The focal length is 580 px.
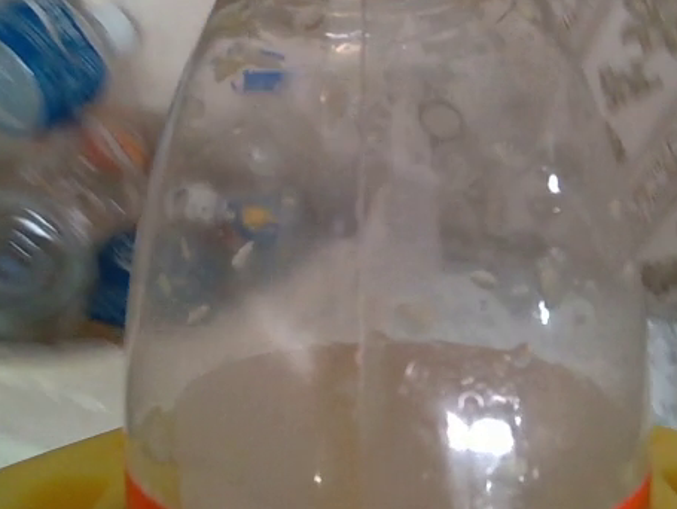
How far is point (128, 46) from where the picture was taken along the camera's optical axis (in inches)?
14.37

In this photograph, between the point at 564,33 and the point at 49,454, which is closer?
the point at 49,454

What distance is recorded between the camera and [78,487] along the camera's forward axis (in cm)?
7.5

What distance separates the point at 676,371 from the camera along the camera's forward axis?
0.540 meters

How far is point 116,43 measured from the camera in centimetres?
36.2

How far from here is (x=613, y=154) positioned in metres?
0.464

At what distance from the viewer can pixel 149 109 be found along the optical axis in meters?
0.398

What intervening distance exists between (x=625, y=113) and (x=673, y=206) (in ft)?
0.396

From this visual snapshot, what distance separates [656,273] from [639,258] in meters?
0.033

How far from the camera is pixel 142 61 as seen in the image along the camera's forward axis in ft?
1.224

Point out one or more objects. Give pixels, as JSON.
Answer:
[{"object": "blue label", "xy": [26, 58]}, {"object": "clear plastic bottle", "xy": [383, 238]}]

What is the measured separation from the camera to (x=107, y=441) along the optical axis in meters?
0.082

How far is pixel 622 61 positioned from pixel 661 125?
0.072m

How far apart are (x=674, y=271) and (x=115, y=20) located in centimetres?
54.6

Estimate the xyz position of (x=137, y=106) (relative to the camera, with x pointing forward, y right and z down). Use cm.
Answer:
(39.6, -13.6, -10.1)

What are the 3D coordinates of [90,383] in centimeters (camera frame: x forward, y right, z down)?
(17.2, -7.1, 3.7)
